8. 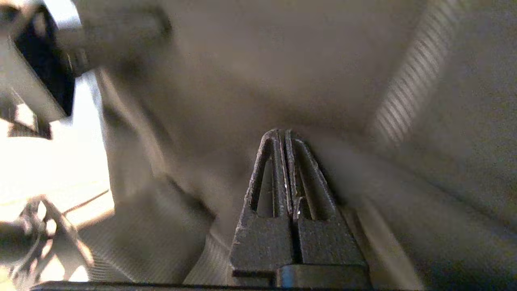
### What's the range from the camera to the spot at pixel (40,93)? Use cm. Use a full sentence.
The distance from the camera to the spot at pixel (40,93) comes out to 15.7 cm.

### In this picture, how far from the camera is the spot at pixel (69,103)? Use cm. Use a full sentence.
The range from the camera to the spot at pixel (69,103) is 17.4 cm.

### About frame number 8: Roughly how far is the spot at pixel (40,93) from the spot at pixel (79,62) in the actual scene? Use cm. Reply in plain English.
Straight-line distance, the spot at pixel (40,93) to the spot at pixel (79,62): 3.7 cm.

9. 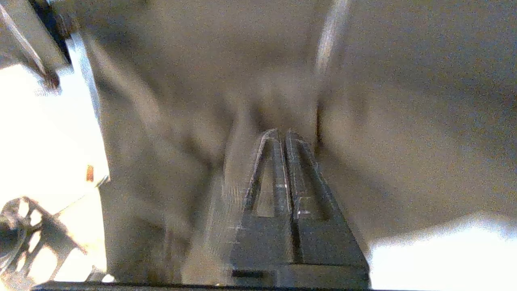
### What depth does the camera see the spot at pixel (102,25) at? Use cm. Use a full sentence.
The range from the camera to the spot at pixel (102,25) is 26.0 cm.

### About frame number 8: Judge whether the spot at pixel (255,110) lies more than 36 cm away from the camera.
Nope

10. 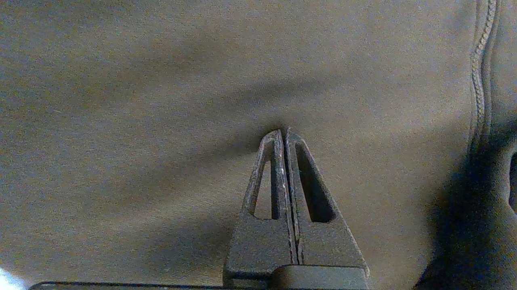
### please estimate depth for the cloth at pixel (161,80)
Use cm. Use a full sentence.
The estimated depth of the cloth at pixel (161,80) from the camera is 11.2 cm.

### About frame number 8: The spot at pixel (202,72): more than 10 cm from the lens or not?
Yep

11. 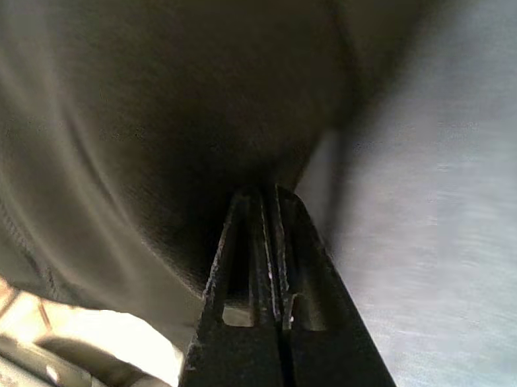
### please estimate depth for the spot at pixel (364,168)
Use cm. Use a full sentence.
The camera is separated from the spot at pixel (364,168) by 12.5 cm.

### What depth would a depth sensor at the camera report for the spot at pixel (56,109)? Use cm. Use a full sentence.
The range from the camera to the spot at pixel (56,109) is 14.6 cm.

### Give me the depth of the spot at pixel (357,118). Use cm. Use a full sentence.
The camera sees the spot at pixel (357,118) at a depth of 12.1 cm.

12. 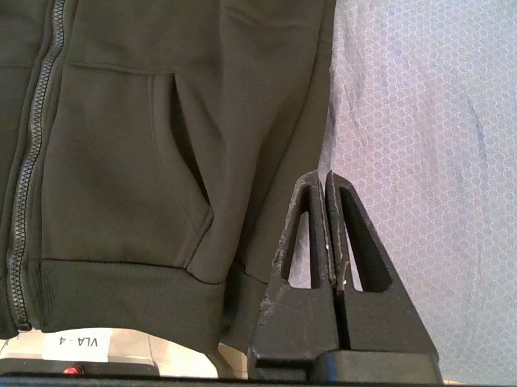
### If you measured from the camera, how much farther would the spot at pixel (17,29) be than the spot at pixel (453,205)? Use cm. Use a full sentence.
The camera's distance to the spot at pixel (17,29) is greater than its distance to the spot at pixel (453,205) by 6.5 cm.

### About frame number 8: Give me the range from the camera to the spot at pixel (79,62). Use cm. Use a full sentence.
The spot at pixel (79,62) has a depth from the camera of 18.1 cm.

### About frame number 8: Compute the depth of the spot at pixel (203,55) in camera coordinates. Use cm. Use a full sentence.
The estimated depth of the spot at pixel (203,55) from the camera is 17.0 cm.

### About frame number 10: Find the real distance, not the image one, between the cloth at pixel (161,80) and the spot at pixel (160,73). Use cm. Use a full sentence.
distance from the cloth at pixel (161,80) to the spot at pixel (160,73) is roughly 0.3 cm

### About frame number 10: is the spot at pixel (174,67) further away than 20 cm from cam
Nope

